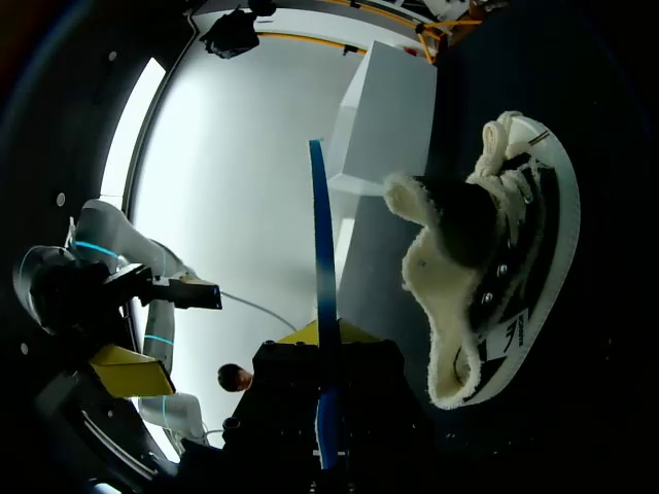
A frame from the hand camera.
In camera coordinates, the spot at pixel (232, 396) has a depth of 154.4 cm.
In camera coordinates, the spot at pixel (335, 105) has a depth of 144.3 cm.
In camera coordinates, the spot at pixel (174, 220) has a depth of 139.9 cm.
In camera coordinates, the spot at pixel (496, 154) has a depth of 10.5 cm.
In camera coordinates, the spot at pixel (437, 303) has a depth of 15.5 cm.
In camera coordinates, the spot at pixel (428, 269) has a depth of 16.0 cm.
